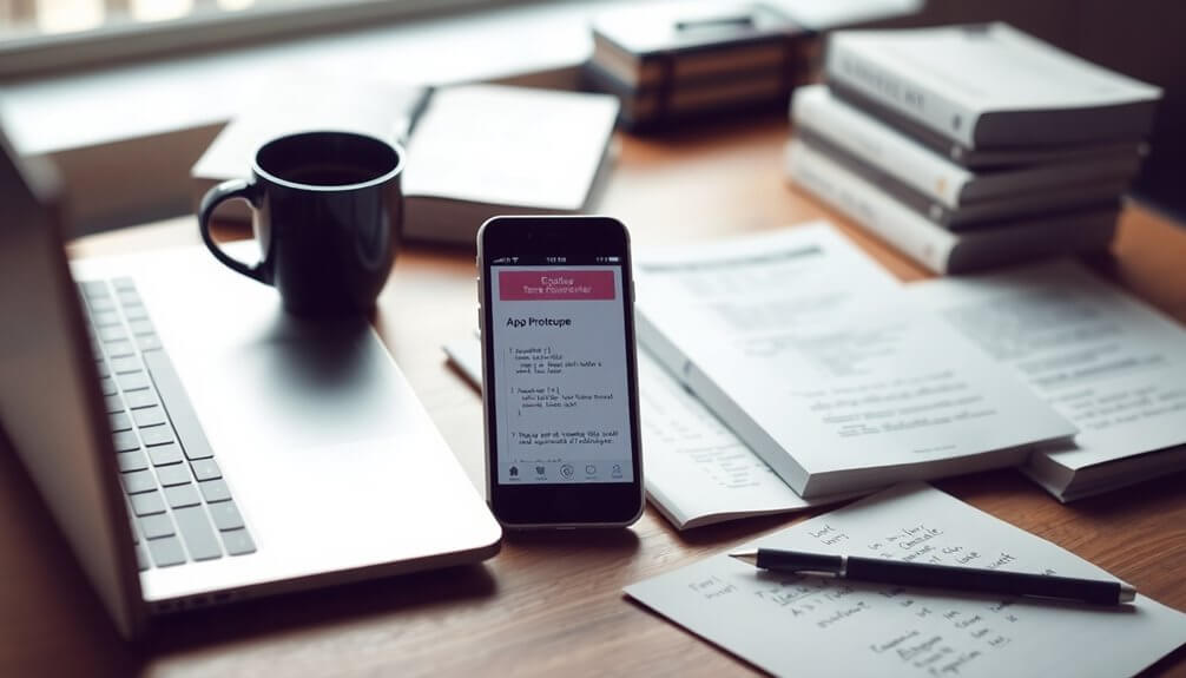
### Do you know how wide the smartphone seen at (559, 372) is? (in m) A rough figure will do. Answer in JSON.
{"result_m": 0.07}

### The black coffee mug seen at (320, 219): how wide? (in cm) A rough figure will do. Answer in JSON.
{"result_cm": 9}

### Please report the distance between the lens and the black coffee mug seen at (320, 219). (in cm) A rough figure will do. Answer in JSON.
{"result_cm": 87}

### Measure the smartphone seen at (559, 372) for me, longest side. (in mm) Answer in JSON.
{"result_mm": 137}

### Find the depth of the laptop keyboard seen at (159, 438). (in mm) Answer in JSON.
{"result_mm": 799}

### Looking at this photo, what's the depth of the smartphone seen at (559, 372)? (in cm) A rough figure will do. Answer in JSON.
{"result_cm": 80}

